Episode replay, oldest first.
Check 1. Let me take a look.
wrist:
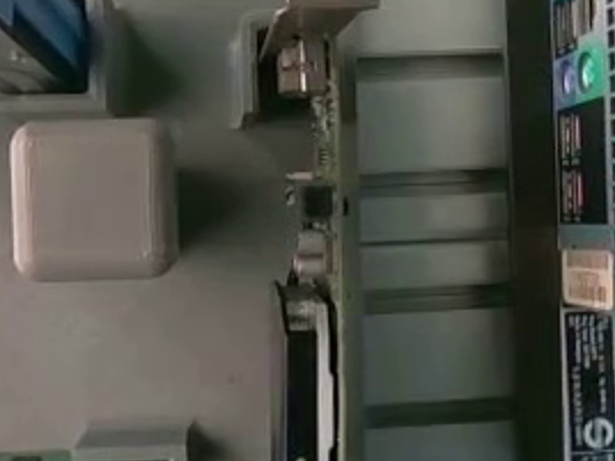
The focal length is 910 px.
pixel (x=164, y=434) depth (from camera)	29 cm
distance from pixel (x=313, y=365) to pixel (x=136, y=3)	14 cm
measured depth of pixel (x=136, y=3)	30 cm
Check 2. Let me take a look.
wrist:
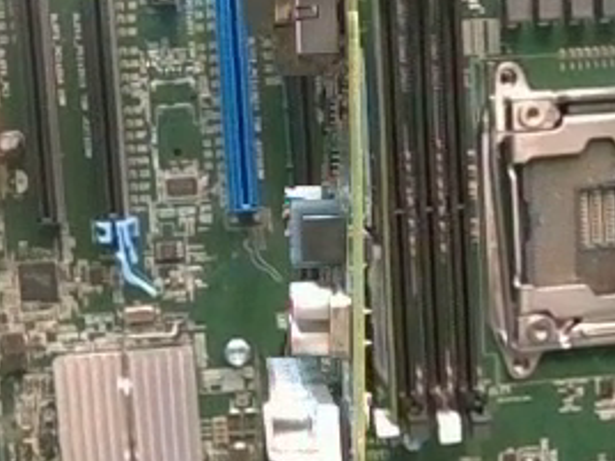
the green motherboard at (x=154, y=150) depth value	28 cm
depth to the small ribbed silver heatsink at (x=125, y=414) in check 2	28 cm
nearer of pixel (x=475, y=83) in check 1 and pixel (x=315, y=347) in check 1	pixel (x=315, y=347) in check 1
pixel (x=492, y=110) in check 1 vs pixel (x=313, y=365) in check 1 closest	pixel (x=313, y=365) in check 1
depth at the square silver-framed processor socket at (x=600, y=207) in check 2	30 cm
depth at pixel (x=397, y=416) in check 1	31 cm
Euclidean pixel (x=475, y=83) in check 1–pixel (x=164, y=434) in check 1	16 cm
